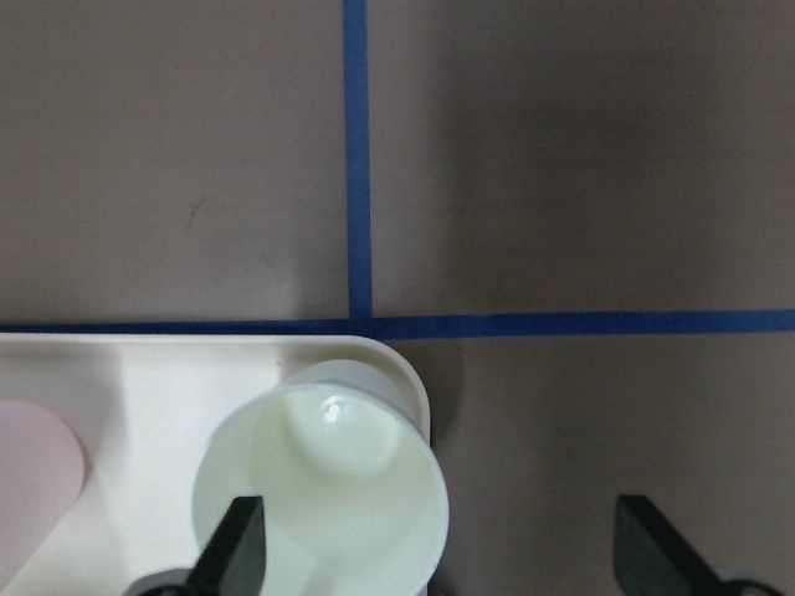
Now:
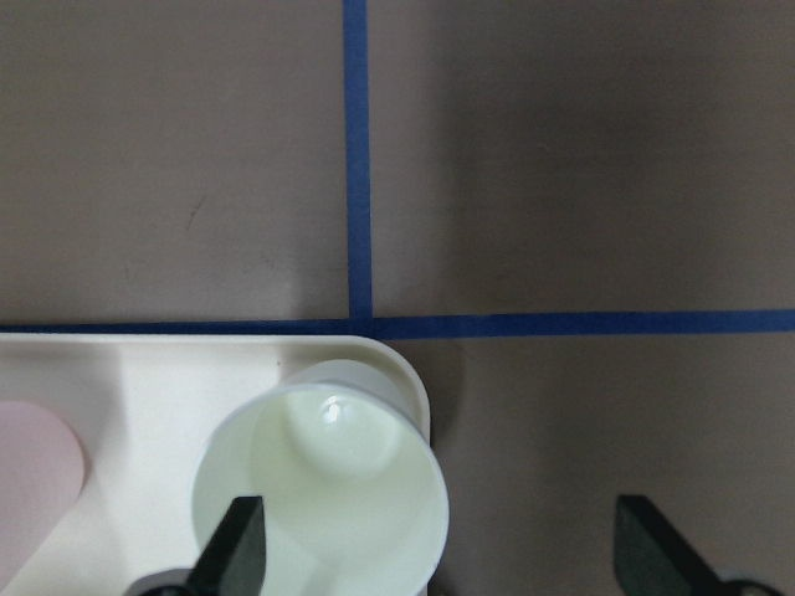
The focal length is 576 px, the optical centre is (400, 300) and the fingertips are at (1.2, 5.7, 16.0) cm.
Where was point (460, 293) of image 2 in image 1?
[460, 293]
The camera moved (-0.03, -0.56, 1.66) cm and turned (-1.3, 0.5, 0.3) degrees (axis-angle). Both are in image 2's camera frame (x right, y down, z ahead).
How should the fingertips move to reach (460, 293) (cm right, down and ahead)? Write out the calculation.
Same point in image 1: (460, 293)
Lens distortion: small
Without the rotation = (460, 293) rotated by (1.3, -0.5, -0.3) degrees = (455, 280)
Parallax in y = 280 − 293 = -13 px
Pixels from centre = 280 − 300 = -20 px
Depth = (focal length × move down − pixels from centre × move ahead) / parallax = (576 × (-0.56) − (-20) × 1.66) / (-13) = (-322.56 − (-33.2)) / (-13) = -289.36 / (-13) = 22.3 cm
Right of the camera = (x − centre x) × depth / focal length = (460 − 400) × 22.3 / 576 = 2.3 cm
Down from the camera = (y − centre y) × depth / focal length = (293 − 300) × 22.3 / 576 = -0.3 cm
Offset = (right, down, depth) − fingertips = (2.3, -0.3, 22.3) − (1.2, 5.7, 16.0) = (1.1, -6.0, 6.3) cm
Between the fingers? no
